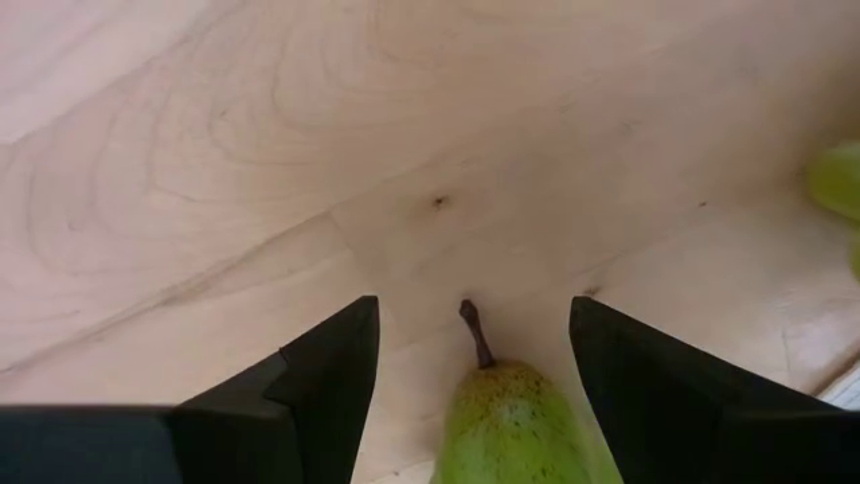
What is the full left/right, up/down, forward/back move of the jaws toward the green pear seen at x=509, y=424? Tell me briefly.
Shift 0.008m to the right, 0.021m down and 0.012m back.
